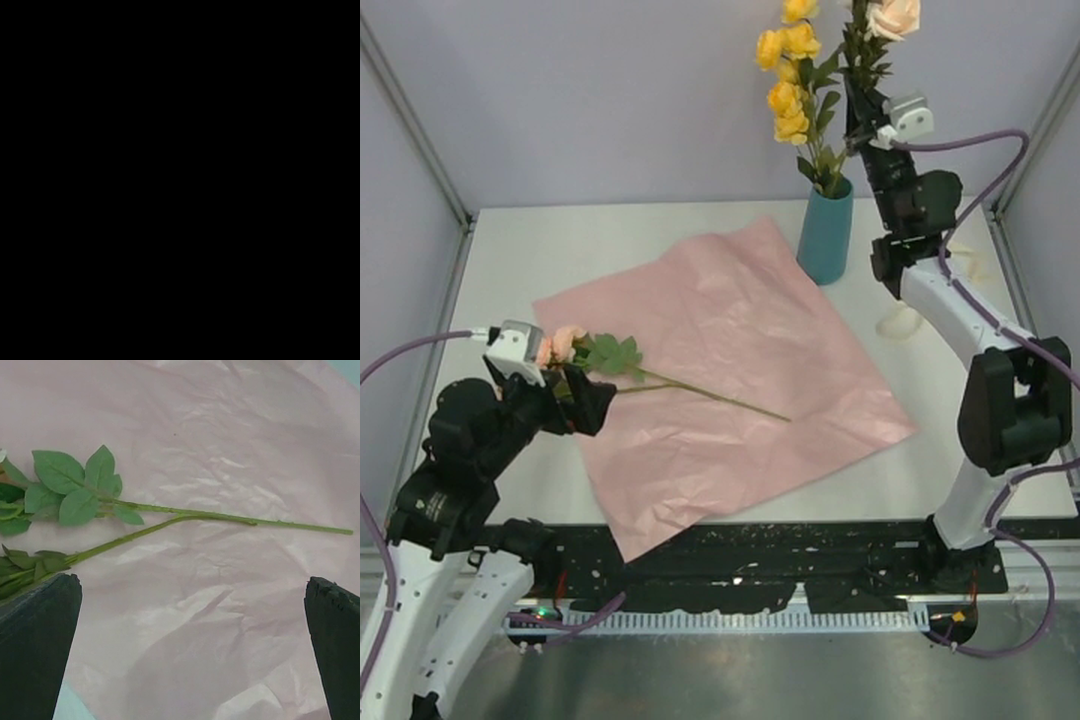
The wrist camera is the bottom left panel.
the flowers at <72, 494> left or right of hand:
Left.
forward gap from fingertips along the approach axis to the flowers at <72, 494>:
7.1 in.
